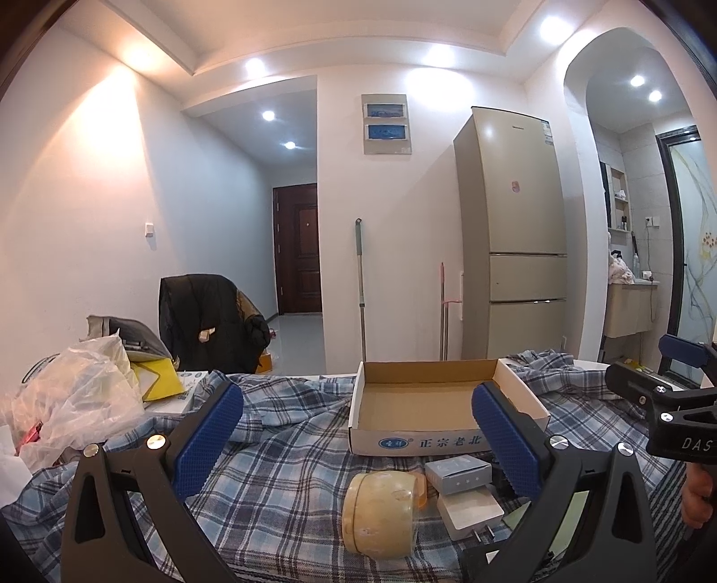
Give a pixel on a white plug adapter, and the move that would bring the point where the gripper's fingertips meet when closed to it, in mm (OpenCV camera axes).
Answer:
[471,515], offset (91, 136, 29)

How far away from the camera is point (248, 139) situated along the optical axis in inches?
106.81

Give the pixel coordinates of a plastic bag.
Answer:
[76, 404]

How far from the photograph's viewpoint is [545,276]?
122.8cm

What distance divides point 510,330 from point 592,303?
717 millimetres

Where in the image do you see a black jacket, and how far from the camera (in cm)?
[211,323], 133.4 cm

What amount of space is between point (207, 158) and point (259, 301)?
2.156 meters

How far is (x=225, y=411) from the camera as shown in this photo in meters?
0.088

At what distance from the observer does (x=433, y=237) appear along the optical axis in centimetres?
170.5

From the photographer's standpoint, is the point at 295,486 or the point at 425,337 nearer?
the point at 295,486

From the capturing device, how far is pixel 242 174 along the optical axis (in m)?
3.099

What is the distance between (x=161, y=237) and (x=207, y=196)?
85.2 cm

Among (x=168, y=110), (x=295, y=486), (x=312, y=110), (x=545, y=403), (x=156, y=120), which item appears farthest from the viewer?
(x=312, y=110)

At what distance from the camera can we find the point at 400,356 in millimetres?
1827

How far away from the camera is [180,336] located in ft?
4.150

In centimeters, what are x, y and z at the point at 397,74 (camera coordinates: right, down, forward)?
(28.8, -169.0, 150.7)

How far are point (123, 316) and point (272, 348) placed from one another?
5.724 feet

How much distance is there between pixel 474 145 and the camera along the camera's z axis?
1.209 m

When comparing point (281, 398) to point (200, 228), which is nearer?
point (281, 398)

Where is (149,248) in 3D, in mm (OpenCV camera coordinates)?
(-1513, -393, 1551)

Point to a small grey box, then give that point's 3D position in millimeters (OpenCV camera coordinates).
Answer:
(457, 467), at (87, 144, 198)
